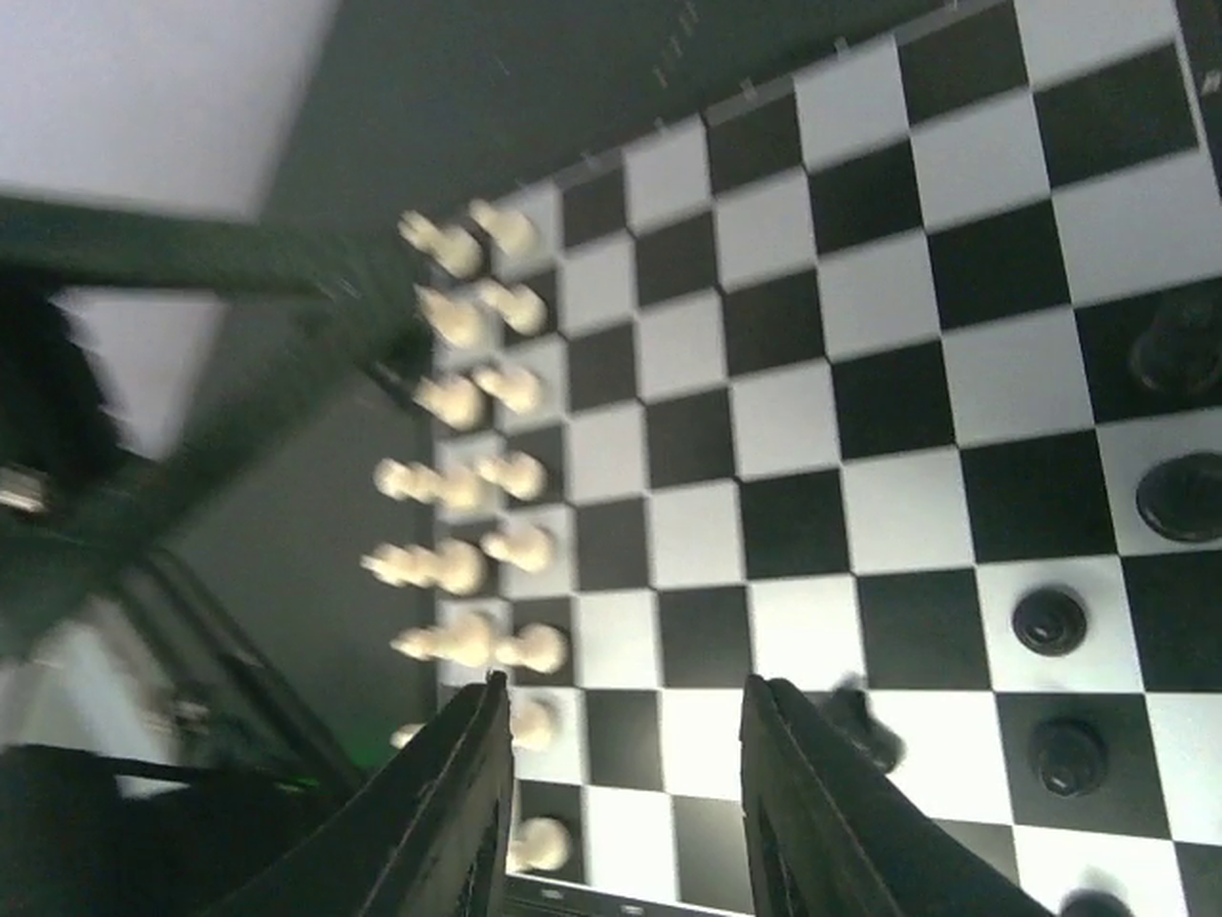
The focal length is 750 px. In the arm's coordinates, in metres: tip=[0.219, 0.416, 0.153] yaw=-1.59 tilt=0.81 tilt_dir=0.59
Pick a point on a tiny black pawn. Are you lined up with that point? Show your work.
Tiny black pawn: at (1051, 619)
Going straight down, the gripper lands at: (868, 654)
Error right in the image ≈ 0.045 m
Error up in the image ≈ 0.010 m
Image right, in the arm's axes = (cos(yaw), sin(yaw)) = (cos(-1.59), sin(-1.59)) = (-0.019, -1.000)
Image up, in the arm's axes = (-sin(yaw), cos(yaw)) = (1.000, -0.019)
Move = error right * image right + error up * image up = 0.045 * (-0.019, -1.000) + 0.010 * (1.000, -0.019) = (0.009, -0.045) m
Goal = tip + move = (0.219, 0.416) + (0.009, -0.045) = (0.228, 0.371) m
Length of the move = sqrt(0.009^2 + (-0.045)^2) = 0.046 m
Lined up (within 0.02 m)? 0.046 >= 0.02, so no
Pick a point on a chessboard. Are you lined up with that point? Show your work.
Chessboard: at (842, 419)
Going straight down, the gripper lands at: (868, 654)
Error right in the image ≈ -0.003 m
Error up in the image ≈ 0.066 m
Image right, in the arm's axes = (cos(yaw), sin(yaw)) = (cos(-1.59), sin(-1.59)) = (-0.019, -1.000)
Image up, in the arm's axes = (-sin(yaw), cos(yaw)) = (1.000, -0.019)
Move = error right * image right + error up * image up = -0.003 * (-0.019, -1.000) + 0.066 * (1.000, -0.019) = (0.066, 0.002) m
Goal = tip + move = (0.219, 0.416) + (0.066, 0.002) = (0.285, 0.418) m
Length of the move = sqrt(0.066^2 + 0.002^2) = 0.066 m
Lined up (within 0.02 m)? 0.066 >= 0.02, so no
